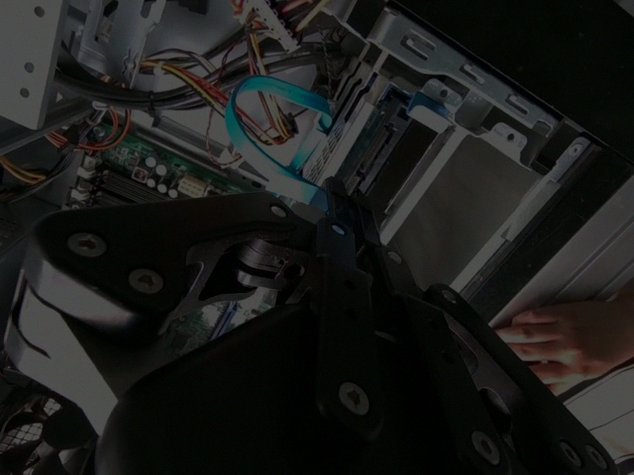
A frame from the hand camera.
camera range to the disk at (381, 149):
17.1 cm.
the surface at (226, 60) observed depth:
24.2 cm.
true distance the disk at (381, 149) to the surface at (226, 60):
13.2 cm.
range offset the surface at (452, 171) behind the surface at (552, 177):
11.5 cm.
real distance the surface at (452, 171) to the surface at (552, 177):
11.7 cm.
